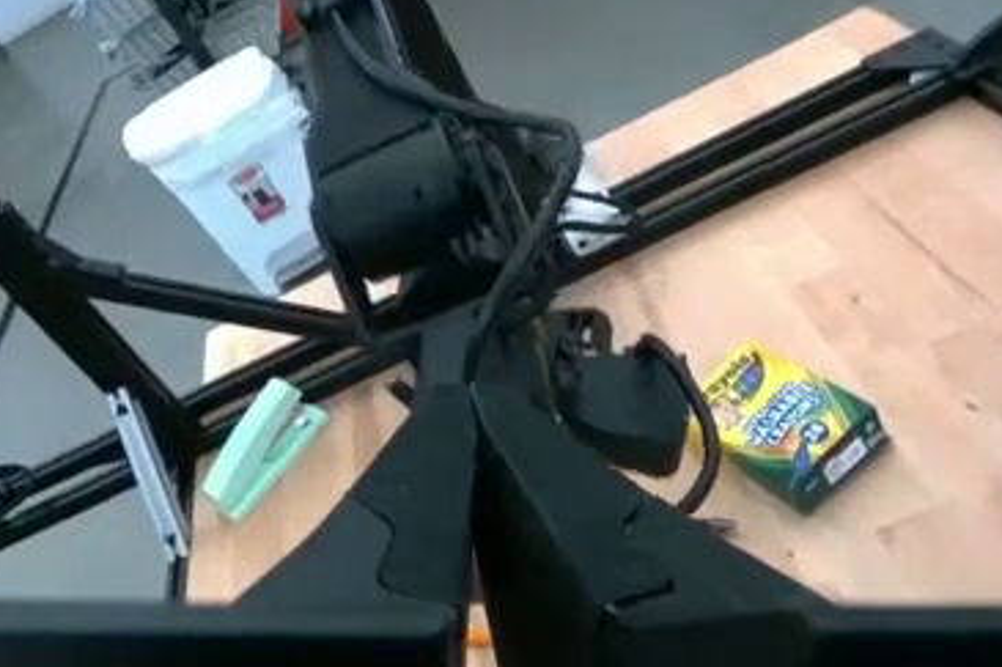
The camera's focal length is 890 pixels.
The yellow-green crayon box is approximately 101 millimeters in width.
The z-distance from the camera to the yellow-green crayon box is 526 millimeters.
